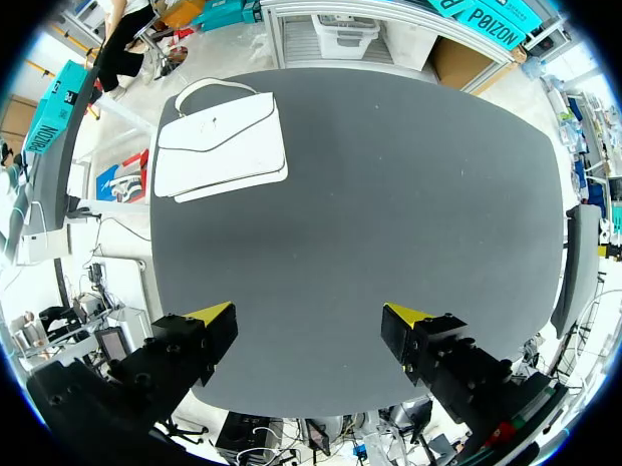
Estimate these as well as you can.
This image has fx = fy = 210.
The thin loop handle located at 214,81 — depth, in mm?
294 millimeters.

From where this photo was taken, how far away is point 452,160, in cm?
31.1 centimeters.

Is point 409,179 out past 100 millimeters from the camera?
Yes.

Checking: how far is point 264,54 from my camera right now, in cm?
97.5 centimeters.

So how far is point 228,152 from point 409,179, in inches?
10.9 inches.

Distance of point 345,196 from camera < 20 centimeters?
No.

